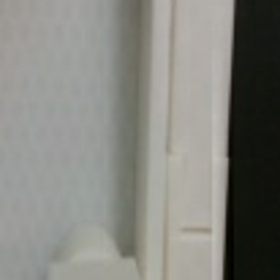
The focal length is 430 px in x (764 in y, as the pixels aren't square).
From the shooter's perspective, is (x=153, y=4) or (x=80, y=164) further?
(x=80, y=164)

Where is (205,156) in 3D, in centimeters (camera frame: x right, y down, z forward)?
(2.3, 0.3, 15.8)

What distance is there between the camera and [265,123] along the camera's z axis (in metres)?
0.19

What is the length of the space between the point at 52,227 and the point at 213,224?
0.07 meters

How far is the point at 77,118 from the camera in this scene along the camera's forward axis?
0.17 m

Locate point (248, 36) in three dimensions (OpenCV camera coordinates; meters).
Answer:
(0.044, -0.024, 0.187)

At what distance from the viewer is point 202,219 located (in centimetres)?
15.9

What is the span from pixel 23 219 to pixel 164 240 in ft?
0.20

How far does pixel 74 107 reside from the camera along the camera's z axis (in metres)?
0.17

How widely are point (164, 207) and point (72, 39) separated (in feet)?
0.18

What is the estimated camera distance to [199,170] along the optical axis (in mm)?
158

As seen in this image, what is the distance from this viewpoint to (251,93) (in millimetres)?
188

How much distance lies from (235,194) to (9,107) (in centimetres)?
9.7

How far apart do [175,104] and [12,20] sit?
6.7 cm

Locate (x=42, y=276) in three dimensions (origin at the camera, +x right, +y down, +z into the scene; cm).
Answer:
(-4.1, 3.2, 17.7)

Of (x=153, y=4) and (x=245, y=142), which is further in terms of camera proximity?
(x=245, y=142)

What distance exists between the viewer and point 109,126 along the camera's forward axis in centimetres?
17.8

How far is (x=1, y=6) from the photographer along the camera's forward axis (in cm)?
16.7

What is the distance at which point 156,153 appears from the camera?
15.5 centimetres

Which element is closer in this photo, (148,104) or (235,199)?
(148,104)

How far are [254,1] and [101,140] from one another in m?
0.07
